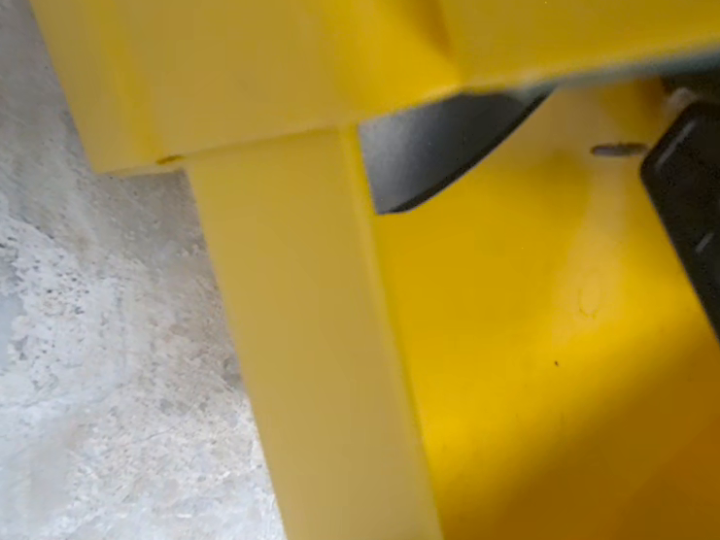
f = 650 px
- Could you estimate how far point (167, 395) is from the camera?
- 192mm.
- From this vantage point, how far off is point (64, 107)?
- 172mm.
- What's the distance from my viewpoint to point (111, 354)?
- 184mm.
